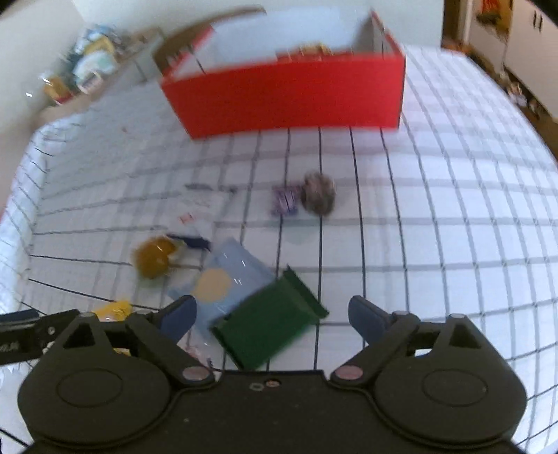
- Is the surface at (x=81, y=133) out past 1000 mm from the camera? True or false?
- false
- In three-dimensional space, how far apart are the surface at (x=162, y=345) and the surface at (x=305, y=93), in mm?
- Straight line: 265 mm.
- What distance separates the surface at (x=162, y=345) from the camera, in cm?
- 6.6 cm from the camera.
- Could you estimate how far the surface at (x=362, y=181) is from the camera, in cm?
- About 25.6 cm.
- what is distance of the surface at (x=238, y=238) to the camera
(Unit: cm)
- Its depth is about 25.6 cm.
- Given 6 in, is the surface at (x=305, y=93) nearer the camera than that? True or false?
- false
